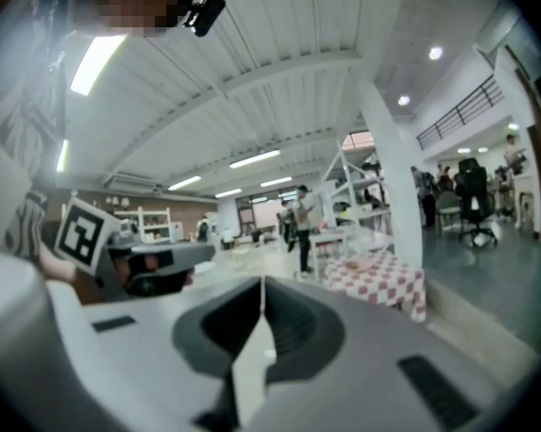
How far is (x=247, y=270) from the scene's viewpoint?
340.5 cm

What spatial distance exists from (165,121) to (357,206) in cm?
289.1

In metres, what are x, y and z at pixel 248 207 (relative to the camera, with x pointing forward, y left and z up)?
(5.365, 0.830, 0.344)

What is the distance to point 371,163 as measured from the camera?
5.903 metres

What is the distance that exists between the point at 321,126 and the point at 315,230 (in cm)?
221.5

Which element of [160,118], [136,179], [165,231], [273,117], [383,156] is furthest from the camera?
[165,231]

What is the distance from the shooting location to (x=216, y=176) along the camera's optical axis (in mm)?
4450

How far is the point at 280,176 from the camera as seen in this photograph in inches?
187.16

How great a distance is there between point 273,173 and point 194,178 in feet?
8.535

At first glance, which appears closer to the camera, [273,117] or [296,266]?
[273,117]

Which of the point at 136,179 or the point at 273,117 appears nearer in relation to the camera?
the point at 273,117

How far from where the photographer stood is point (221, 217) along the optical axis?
5.441m

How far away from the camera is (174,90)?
1.140 metres

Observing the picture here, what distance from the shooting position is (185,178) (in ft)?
12.211

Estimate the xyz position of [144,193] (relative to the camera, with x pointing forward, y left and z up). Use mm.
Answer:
(3648, 4106, 680)

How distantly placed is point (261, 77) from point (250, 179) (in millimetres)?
3768

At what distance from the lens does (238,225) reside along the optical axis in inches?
210.13

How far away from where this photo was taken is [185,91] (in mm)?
1217

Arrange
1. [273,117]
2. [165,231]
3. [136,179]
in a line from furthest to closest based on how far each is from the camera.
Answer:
1. [165,231]
2. [136,179]
3. [273,117]

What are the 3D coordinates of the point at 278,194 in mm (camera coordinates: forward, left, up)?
(5184, -319, 786)

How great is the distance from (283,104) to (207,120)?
1.275 metres

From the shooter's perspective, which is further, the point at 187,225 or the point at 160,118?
the point at 187,225

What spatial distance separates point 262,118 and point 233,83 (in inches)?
39.32
